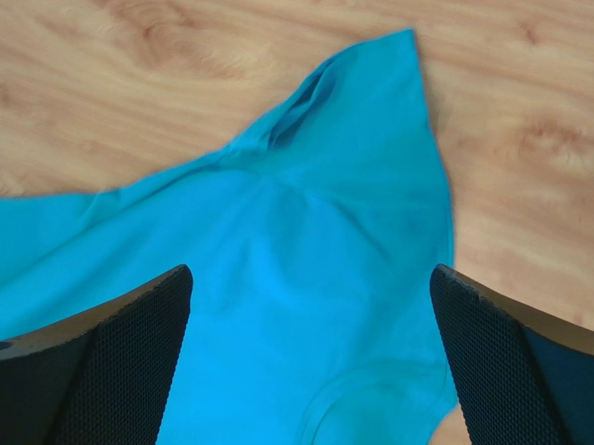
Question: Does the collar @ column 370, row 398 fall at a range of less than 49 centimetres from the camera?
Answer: yes

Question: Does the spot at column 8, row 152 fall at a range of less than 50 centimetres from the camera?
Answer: yes

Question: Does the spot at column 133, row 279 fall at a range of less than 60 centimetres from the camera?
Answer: yes

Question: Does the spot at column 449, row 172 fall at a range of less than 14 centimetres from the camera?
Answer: no

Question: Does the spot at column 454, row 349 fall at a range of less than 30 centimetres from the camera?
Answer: yes

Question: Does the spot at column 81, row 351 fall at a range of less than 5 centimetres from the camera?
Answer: no

